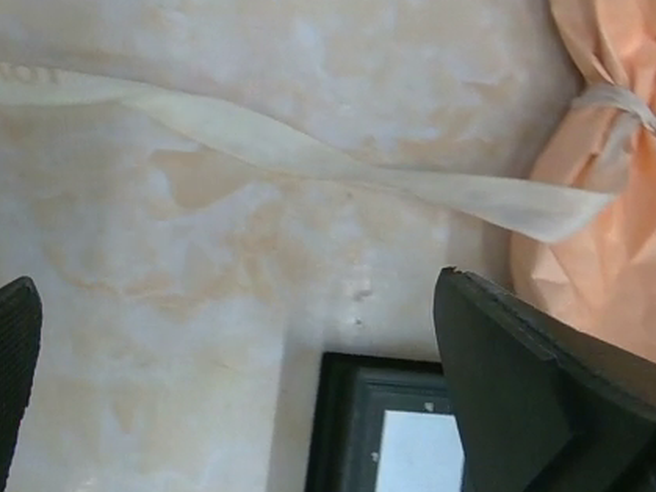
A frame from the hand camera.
(1) So how far away from us is the spot at pixel (473,221) in this picture?
Solution: 32.7 cm
(2) The spot at pixel (47,32) vs the spot at pixel (318,129): is the first one nearer the camera? Answer yes or no.
Solution: Yes
(3) What's the camera's distance to the spot at pixel (284,428)?
Solution: 29.8 cm
(4) Could you estimate how far the spot at pixel (426,395) is from the camera?
Solution: 27.8 cm
(5) What's the spatial distance between the spot at pixel (284,428) and the spot at pixel (378,80)?
Solution: 16.0 cm
